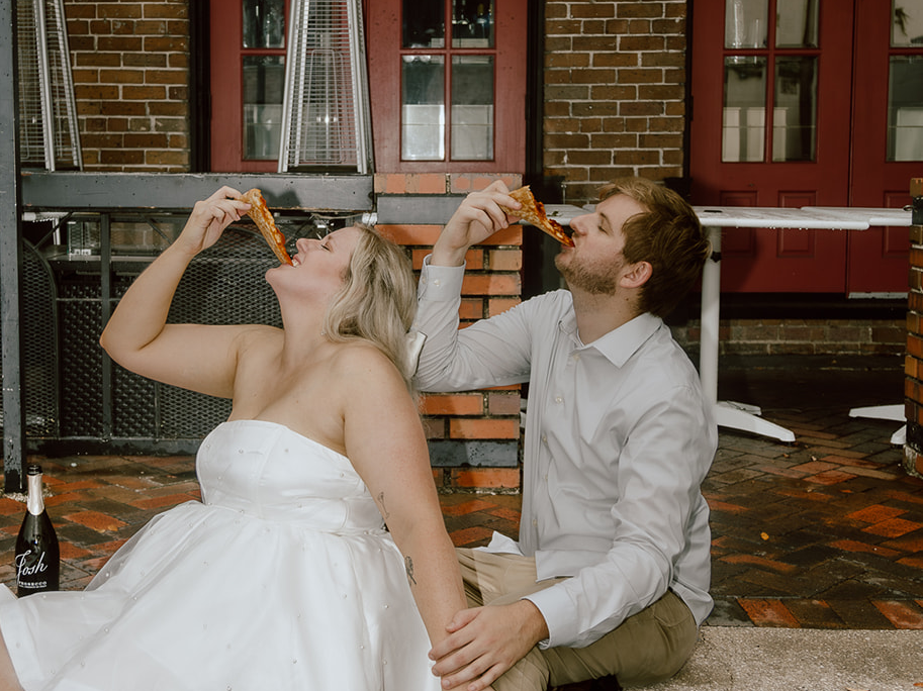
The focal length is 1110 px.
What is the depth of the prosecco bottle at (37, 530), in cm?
249.4
